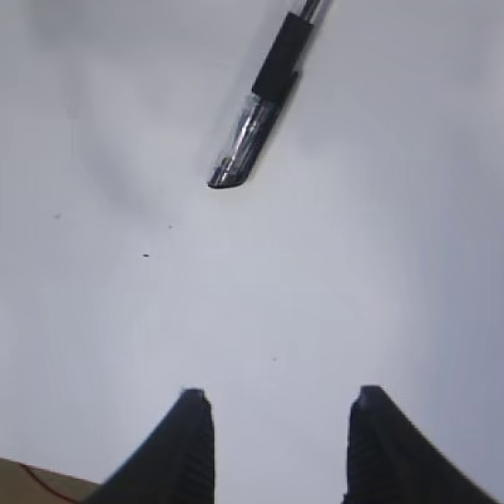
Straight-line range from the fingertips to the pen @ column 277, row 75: 0.138 metres.
